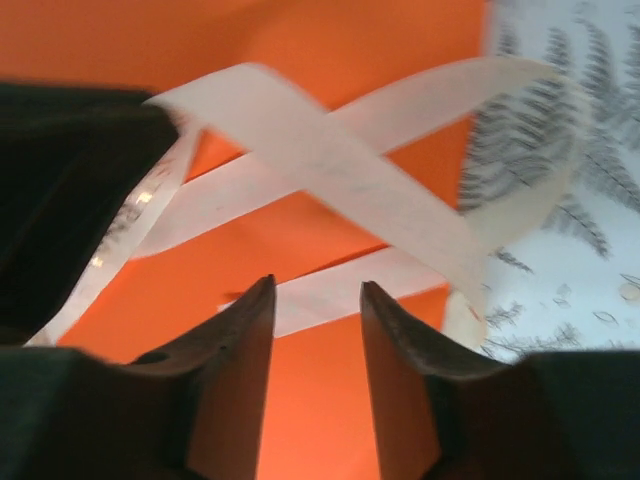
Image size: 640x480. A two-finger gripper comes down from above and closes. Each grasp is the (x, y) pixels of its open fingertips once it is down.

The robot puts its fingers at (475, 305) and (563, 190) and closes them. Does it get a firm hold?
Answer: No

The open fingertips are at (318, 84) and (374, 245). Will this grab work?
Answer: No

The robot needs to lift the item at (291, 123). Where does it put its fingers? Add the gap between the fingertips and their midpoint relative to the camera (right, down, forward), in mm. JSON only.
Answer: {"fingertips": [[330, 225], [401, 133]], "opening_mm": 47, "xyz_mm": [17, -23, 160]}

